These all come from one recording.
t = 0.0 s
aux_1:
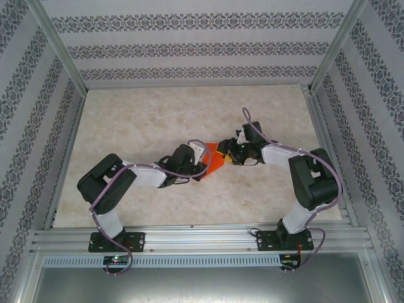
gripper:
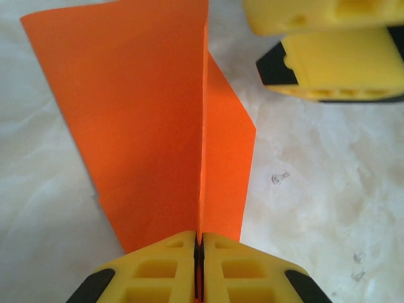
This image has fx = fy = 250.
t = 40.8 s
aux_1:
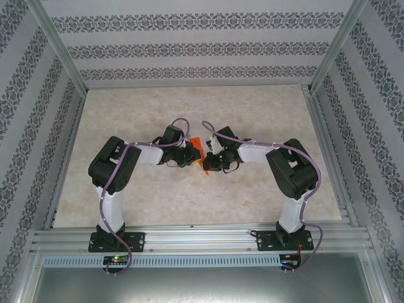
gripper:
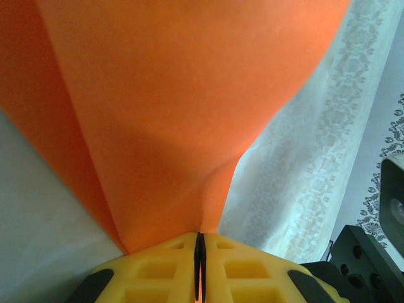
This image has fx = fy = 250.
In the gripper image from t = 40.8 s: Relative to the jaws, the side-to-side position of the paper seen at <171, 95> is 0.8 cm to the left.
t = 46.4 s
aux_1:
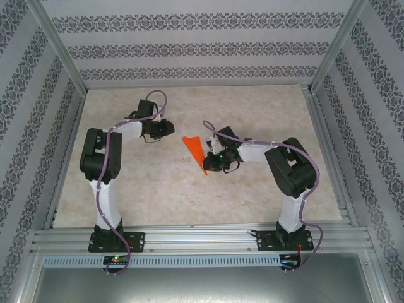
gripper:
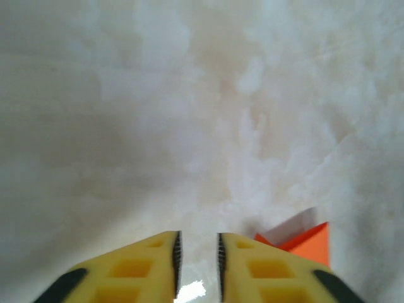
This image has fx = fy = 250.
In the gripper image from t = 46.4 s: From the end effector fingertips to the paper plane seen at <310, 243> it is 10.3 cm.
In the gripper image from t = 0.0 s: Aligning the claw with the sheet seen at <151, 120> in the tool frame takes 2.5 cm to the left and 3.1 cm up.
